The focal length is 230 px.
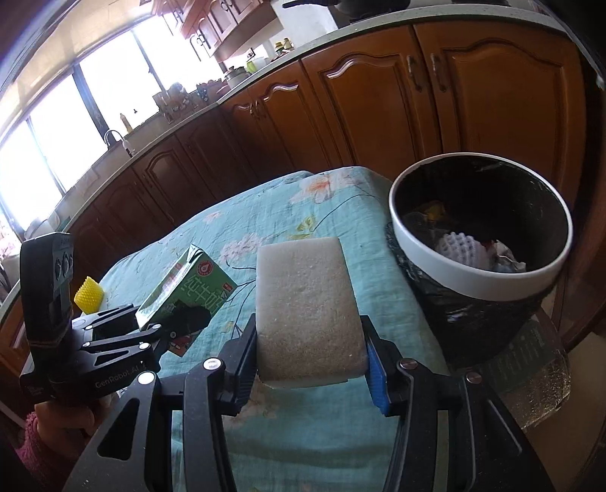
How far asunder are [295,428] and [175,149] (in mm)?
1575

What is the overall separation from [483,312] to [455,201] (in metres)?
0.177

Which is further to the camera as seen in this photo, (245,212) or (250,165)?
(250,165)

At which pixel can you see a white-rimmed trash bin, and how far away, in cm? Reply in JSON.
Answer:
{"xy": [481, 276], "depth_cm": 12.4}

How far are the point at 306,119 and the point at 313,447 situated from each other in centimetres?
103.4

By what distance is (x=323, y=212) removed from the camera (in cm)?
28.1

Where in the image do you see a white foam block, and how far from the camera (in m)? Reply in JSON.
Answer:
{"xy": [306, 310], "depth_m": 0.109}

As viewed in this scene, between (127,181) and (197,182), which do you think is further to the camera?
(197,182)

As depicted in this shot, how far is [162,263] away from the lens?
1.284 feet

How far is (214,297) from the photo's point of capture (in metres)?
0.170

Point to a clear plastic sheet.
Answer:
[530, 378]

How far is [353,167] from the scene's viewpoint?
35.7 centimetres

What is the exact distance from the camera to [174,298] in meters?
0.148

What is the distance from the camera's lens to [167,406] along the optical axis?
2.42 inches

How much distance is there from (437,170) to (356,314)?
0.782 ft

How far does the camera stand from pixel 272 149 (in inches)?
47.84

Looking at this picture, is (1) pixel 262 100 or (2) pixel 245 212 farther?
(1) pixel 262 100

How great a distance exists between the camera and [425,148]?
1.962 feet

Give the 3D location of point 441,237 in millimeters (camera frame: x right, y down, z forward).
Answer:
(130, -22, 201)

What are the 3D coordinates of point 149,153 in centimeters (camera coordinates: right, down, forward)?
(-98.2, -65.9, 108.7)
